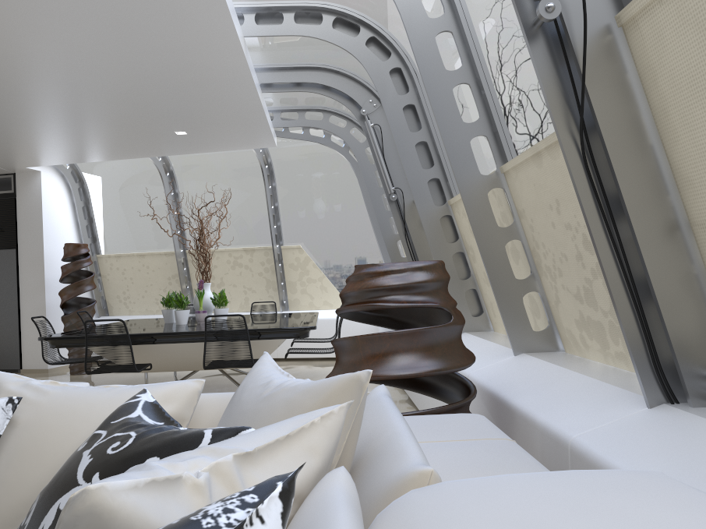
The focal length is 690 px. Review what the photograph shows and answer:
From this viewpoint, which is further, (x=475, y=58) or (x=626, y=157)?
(x=475, y=58)

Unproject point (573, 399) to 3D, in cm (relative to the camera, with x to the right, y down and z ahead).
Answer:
(82, 50, 258)

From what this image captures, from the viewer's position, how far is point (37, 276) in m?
9.90

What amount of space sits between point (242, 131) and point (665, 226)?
6320 millimetres

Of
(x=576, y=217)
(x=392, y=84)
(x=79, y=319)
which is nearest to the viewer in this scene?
(x=576, y=217)

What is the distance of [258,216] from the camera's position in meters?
10.4

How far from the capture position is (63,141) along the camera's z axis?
26.3 feet

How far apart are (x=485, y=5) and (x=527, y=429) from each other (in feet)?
6.57

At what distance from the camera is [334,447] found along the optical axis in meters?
1.16

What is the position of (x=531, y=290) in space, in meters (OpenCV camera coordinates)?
(0.96, 0.14, 3.73)

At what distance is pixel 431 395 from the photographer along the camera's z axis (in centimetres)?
334

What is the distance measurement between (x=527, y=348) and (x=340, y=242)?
6.70 metres

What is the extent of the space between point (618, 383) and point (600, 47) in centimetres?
123

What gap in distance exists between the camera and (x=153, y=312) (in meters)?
11.1

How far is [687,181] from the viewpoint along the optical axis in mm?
2018

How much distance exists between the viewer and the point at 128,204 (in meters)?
10.8

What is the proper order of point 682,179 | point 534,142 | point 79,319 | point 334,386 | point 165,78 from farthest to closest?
point 79,319, point 165,78, point 534,142, point 682,179, point 334,386

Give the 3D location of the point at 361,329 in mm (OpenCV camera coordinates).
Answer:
(117, 941, 9916)

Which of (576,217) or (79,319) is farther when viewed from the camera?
(79,319)

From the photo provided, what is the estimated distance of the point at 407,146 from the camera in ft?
17.3

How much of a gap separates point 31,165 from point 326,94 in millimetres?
4929

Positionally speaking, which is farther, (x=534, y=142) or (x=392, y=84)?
(x=392, y=84)

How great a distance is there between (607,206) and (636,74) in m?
0.41
